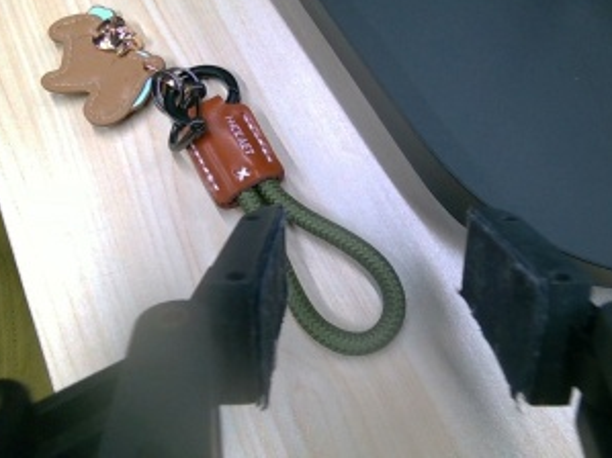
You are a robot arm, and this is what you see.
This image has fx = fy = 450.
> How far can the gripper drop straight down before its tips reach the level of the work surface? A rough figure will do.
I'd estimate 0.03 meters.
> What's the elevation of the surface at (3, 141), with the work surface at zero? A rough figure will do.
It's 0.00 meters up.
